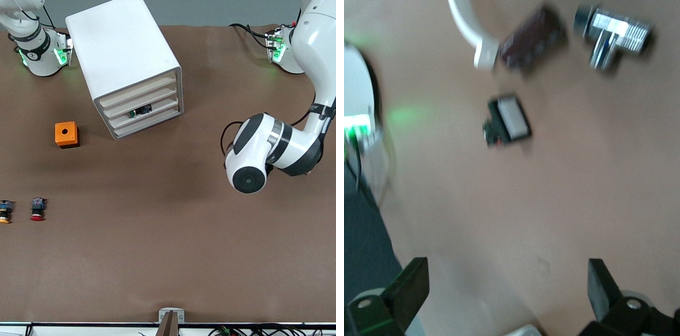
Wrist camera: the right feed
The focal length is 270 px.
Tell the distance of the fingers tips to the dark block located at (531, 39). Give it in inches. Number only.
7.6
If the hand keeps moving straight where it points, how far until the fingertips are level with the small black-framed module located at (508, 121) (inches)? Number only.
5.0
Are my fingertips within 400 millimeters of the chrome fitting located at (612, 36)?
yes
